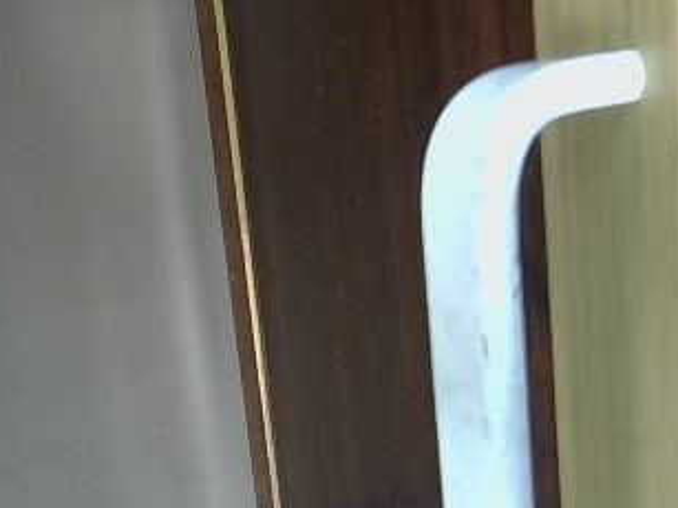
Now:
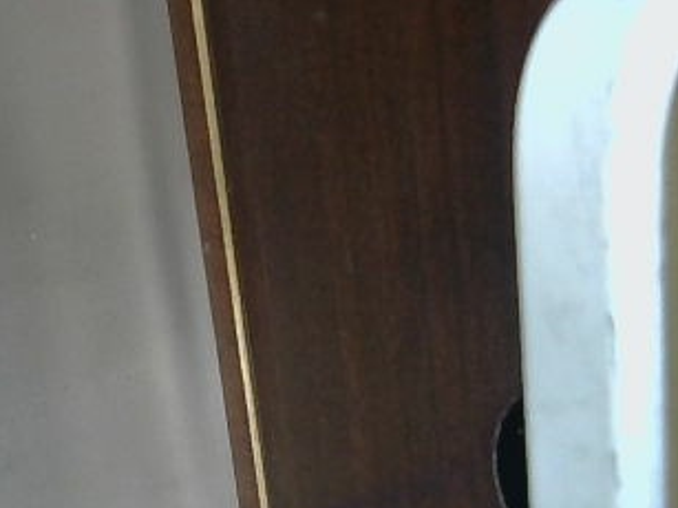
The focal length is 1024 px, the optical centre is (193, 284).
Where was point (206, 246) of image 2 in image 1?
[231, 276]
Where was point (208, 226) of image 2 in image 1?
[233, 259]
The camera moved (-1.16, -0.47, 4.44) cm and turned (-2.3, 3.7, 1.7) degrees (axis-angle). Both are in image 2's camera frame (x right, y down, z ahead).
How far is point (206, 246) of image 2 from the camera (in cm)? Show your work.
Match in image 1: (231, 276)
Lens distortion: small
Corrected for the turn = (231, 276) rotated by (2.3, -3.7, -1.7) degrees = (164, 235)
Parallax in x = 164 - 206 = -42 px
Pixels from centre = 164 - 193 = -29 px
Depth = (focal length * move right - pixels from centre * move ahead) / parallax = (1024 * (-1.16) - (-29) * 4.44) / (-42) = (-1187.84 - (-128.76)) / (-42) = -1059.08 / (-42) = 25.2 cm
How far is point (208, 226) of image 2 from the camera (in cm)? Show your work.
Match in image 1: (233, 259)
Lens distortion: small
Corrected for the turn = (233, 259) rotated by (2.3, -3.7, -1.7) degrees = (165, 218)
Parallax in x = 165 - 208 = -43 px
Pixels from centre = 165 - 193 = -28 px
Depth = (focal length * move right - pixels from centre * move ahead) / parallax = (1024 * (-1.16) - (-28) * 4.44) / (-43) = (-1187.84 - (-124.32)) / (-43) = -1063.52 / (-43) = 24.7 cm
